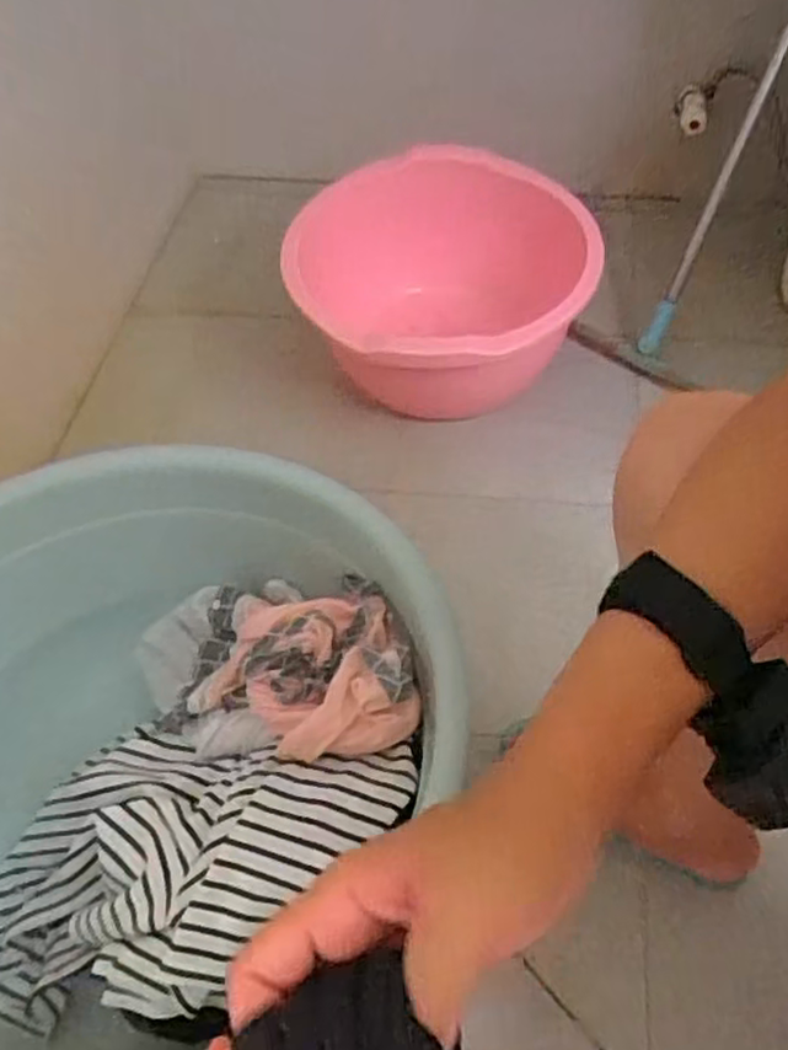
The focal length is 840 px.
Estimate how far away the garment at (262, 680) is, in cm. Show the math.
Opposite edges: (145, 683), (414, 658)
Actual size ≈ 24.0 cm
Apparent size = √((414 - 145)² + (683 - 658)²) = 270 px
Depth = focal length × actual size / apparent size = 840 × 24.0 / 270 = 74.7 cm
